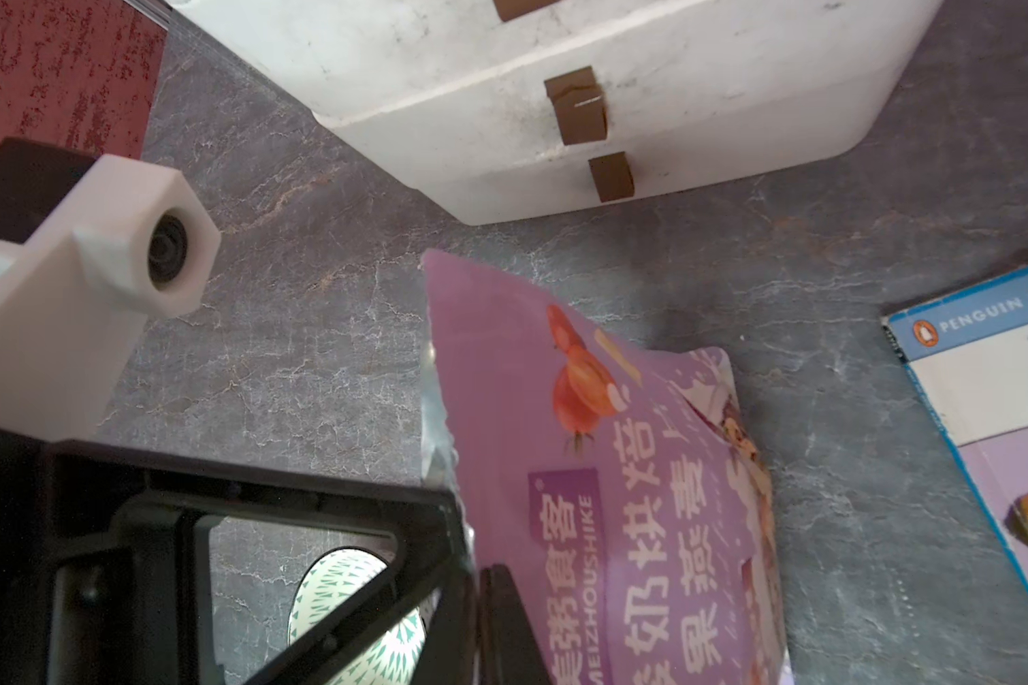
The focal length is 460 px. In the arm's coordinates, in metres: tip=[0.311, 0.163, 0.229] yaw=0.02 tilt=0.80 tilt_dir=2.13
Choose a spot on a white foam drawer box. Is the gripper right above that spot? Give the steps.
White foam drawer box: at (723, 50)
Going straight down, the gripper lands at: (640, 487)
Error right in the image ≈ 0.061 m
Error up in the image ≈ 0.169 m
Image right, in the arm's axes = (cos(yaw), sin(yaw)) = (cos(0.02), sin(0.02)) = (1.000, 0.020)
Image up, in the arm's axes = (-sin(yaw), cos(yaw)) = (-0.020, 1.000)
Move = error right × image right + error up × image up = 0.061 × (1.000, 0.020) + 0.169 × (-0.020, 1.000) = (0.058, 0.170) m
New position = tip + move = (0.311, 0.163) + (0.058, 0.170) = (0.369, 0.333) m
Length of the move = √(0.058² + 0.170²) = 0.180 m
Lined up (within 0.02 m)? 0.180 ≥ 0.02, so no
